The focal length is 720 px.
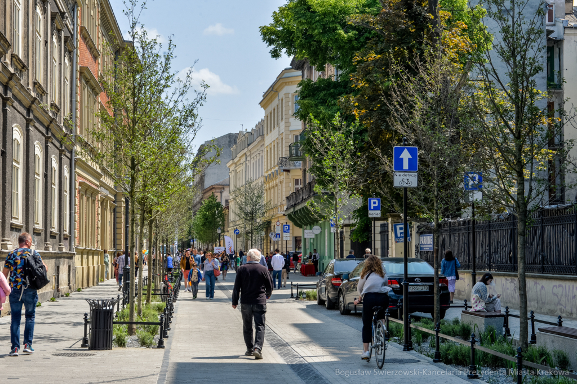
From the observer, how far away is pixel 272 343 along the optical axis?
43.0 feet

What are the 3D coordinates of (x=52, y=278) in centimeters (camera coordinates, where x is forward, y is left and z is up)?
(2333, 765, -282)

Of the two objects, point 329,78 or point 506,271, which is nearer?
point 506,271

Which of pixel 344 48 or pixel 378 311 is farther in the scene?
pixel 344 48

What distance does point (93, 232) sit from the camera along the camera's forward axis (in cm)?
3534

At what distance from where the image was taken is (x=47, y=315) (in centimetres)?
1759

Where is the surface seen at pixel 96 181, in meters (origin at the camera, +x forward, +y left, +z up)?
(36.31, 9.69, 0.55)

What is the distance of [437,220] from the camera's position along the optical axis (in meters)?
13.7

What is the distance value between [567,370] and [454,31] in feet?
45.1

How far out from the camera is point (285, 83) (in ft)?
218

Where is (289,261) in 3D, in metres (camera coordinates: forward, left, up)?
(50.25, -0.10, -4.85)

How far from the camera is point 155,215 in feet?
57.7

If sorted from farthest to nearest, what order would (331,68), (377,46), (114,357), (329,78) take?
(331,68), (329,78), (377,46), (114,357)

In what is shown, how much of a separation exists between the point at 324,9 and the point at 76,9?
10.1m

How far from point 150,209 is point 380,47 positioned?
11751 mm

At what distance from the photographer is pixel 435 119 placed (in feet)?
48.5

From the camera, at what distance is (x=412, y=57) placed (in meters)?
24.1

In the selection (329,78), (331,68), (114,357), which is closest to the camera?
(114,357)

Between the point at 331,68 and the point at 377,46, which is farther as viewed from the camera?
the point at 331,68

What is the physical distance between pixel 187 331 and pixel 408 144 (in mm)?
7559

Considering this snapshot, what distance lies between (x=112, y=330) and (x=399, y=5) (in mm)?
16183

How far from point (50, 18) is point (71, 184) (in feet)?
23.0

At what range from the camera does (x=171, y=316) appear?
1464 centimetres
